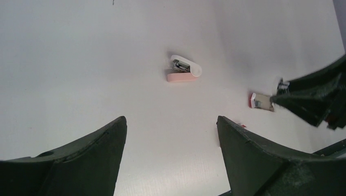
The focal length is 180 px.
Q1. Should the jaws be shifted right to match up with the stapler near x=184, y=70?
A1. Yes.

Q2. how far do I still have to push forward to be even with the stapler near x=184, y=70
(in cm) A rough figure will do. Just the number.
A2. 18

